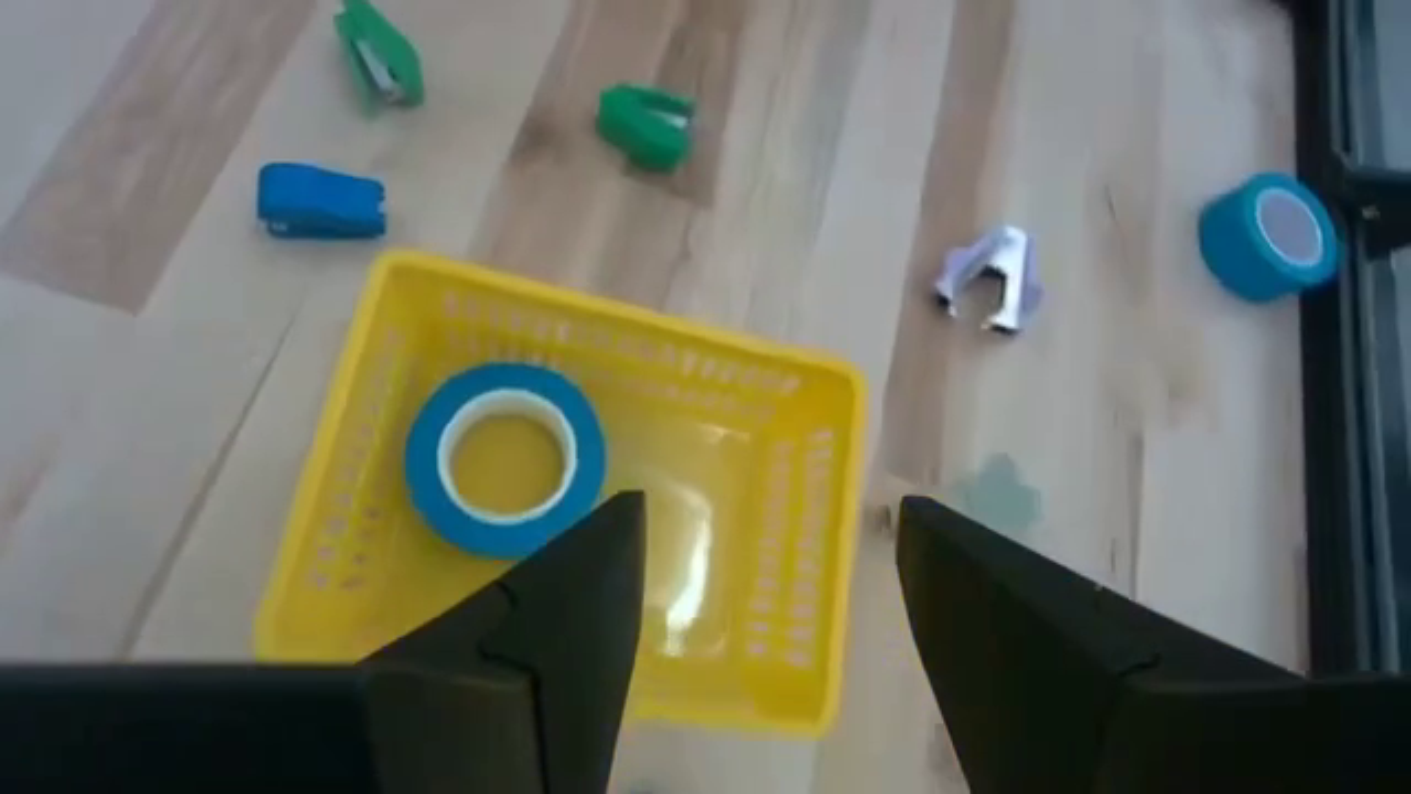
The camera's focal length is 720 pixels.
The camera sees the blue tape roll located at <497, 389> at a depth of 22.9 cm.
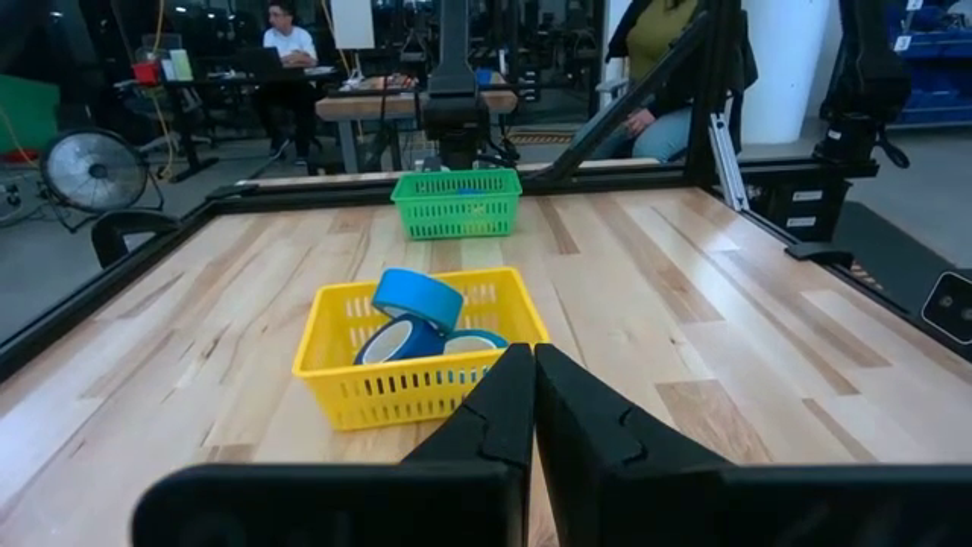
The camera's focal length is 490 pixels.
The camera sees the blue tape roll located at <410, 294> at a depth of 32.3 cm.
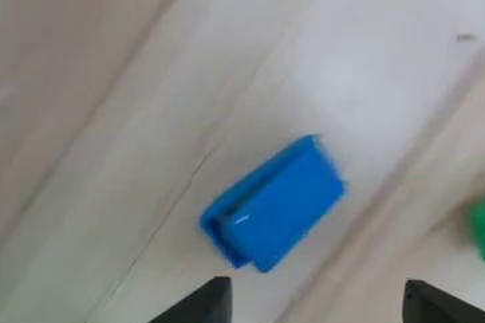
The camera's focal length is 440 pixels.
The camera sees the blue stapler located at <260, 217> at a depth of 10.6 cm.
